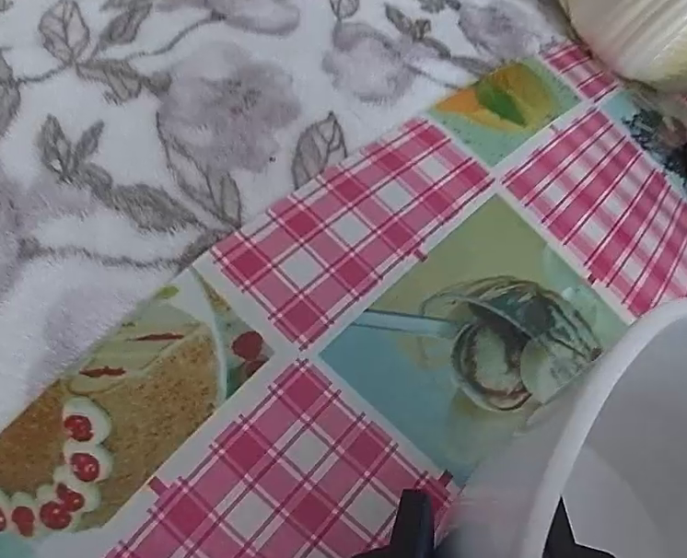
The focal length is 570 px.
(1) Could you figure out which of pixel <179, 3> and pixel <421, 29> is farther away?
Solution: Pixel <421, 29>, by depth.
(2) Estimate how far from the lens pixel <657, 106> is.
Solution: It's about 13.9 inches away.
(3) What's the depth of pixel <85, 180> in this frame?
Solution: Approximately 7.6 inches.
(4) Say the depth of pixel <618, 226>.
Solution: 10.1 inches, roughly.
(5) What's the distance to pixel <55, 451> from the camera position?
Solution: That's 5.7 inches.
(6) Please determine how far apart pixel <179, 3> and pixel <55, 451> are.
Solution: It's about 8.4 inches.
